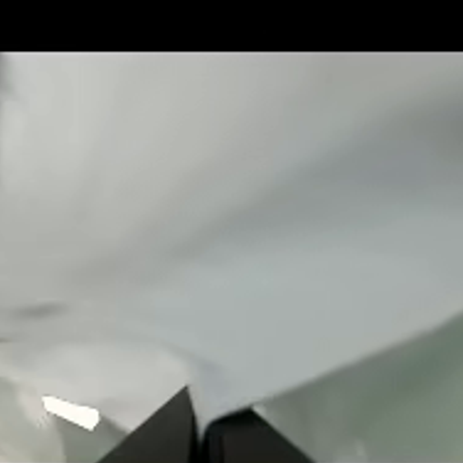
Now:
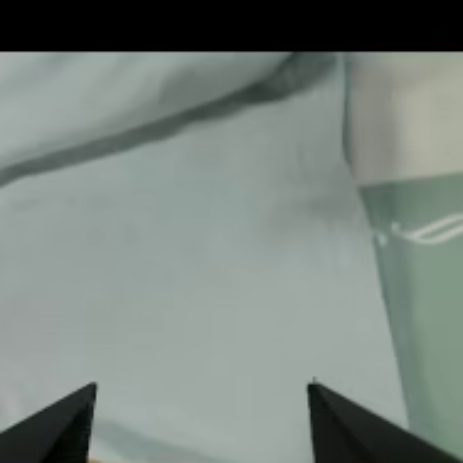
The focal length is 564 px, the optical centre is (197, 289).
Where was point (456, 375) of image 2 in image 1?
out of view
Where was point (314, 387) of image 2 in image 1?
on the gripper
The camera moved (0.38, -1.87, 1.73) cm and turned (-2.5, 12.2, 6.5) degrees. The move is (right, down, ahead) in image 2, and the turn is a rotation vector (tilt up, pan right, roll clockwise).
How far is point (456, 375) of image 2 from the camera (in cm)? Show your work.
In image 1: out of view, so can't triangulate
Estimated depth ≈ 21.3 cm
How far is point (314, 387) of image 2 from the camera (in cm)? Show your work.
In image 1: it moves with the camera, so can't triangulate
Estimated depth ≈ 19.2 cm
